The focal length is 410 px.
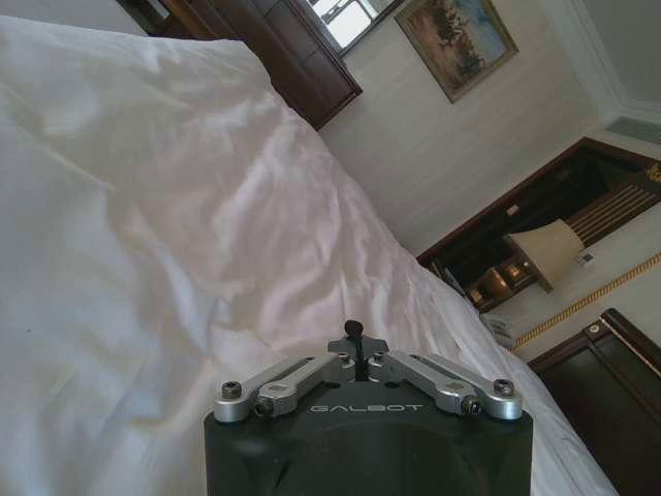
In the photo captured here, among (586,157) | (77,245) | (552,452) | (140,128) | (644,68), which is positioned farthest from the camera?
(586,157)

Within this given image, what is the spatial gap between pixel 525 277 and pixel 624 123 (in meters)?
1.701

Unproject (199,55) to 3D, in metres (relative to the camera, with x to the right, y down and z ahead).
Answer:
(-0.254, -0.380, 0.775)

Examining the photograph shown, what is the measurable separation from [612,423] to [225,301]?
2.055 metres

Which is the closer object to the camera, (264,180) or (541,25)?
(264,180)

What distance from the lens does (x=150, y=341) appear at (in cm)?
26.4

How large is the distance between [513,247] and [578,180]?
1.443 m

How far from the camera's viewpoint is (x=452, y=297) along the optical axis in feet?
4.999

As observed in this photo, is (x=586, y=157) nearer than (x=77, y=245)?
No

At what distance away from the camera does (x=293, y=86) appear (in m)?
2.719

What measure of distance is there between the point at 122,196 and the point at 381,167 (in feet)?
10.826

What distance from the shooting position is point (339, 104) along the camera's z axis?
2785mm

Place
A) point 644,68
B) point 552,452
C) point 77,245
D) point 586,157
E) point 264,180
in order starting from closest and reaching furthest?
1. point 77,245
2. point 264,180
3. point 552,452
4. point 644,68
5. point 586,157

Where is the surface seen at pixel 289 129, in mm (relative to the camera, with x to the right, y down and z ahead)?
(-114, -331, 1087)

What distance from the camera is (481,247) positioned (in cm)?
366.2

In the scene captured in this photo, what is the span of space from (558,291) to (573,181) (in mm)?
1416

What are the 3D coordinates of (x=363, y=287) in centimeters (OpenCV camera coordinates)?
(5.6, 6.2, 73.9)

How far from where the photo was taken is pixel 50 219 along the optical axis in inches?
9.49

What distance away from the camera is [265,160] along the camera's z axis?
720mm

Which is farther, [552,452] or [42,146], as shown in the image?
[552,452]

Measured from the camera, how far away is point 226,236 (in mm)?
447

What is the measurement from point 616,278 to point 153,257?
2.618 m

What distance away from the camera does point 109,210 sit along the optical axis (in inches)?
11.52
